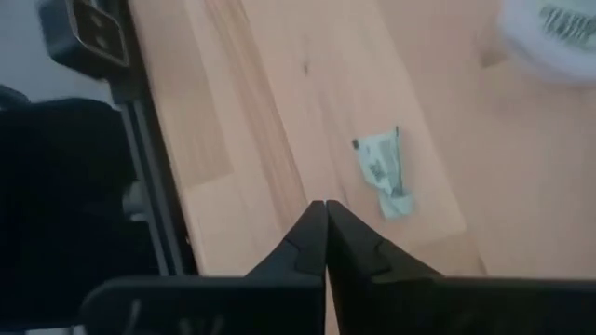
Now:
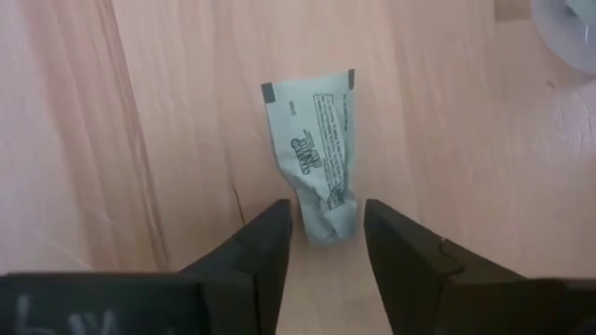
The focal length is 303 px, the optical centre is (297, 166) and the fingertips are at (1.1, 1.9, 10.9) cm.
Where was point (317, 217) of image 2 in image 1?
[387, 205]
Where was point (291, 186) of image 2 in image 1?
[373, 190]
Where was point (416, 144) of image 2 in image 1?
[443, 156]
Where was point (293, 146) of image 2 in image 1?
[371, 169]
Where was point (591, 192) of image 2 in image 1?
out of view
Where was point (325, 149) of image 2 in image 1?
[387, 168]
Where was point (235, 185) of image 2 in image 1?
[346, 197]
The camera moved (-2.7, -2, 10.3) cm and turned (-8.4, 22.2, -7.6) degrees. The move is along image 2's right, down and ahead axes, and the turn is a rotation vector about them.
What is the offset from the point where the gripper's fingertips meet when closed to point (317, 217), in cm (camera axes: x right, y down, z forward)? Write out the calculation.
In image 1: (387, 205)
Lens distortion: small
Corrected for the turn = (387, 205) rotated by (8.4, -22.2, 7.6) degrees = (264, 163)
Shift in y = 163 − 217 = -54 px
Pixels from centre = 163 − 166 = -3 px
Depth = (focal length × move down − pixels from centre × move ahead) ÷ shift = (303 × (-2) − (-3) × 10.3) ÷ (-54) = (-606 − (-30.9)) ÷ (-54) = -575.1 ÷ (-54) = 10.7 cm
Right of the camera = (x − centre x) × depth ÷ focal length = (317 − 297) × 10.7 ÷ 303 = 0.7 cm
Down from the camera = (y − centre y) × depth ÷ focal length = (217 − 166) × 10.7 ÷ 303 = 1.8 cm
From the fingertips = (right, down, depth) − fingertips = (0.7, 1.8, 10.7) − (1.1, 1.9, 10.9) = (-0.4, -0.1, -0.2) cm
Would the fingertips close on that exact spot? yes
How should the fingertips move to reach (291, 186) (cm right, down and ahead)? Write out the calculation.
In image 1: (373, 190)
Lens distortion: small
Corrected for the turn = (373, 190) rotated by (8.4, -22.2, 7.6) degrees = (253, 147)
Shift in y = 147 − 186 = -39 px
Pixels from centre = 147 − 166 = -19 px
Depth = (focal length × move down − pixels from centre × move ahead) ÷ shift = (303 × (-2) − (-19) × 10.3) ÷ (-39) = (-606 − (-195.7)) ÷ (-39) = -410.3 ÷ (-39) = 10.5 cm
Right of the camera = (x − centre x) × depth ÷ focal length = (291 − 297) × 10.5 ÷ 303 = -0.2 cm
Down from the camera = (y − centre y) × depth ÷ focal length = (186 − 166) × 10.5 ÷ 303 = 0.7 cm
From the fingertips = (right, down, depth) − fingertips = (-0.2, 0.7, 10.5) − (1.1, 1.9, 10.9) = (-1.3, -1.2, -0.4) cm
Would the fingertips close on that exact spot? maybe
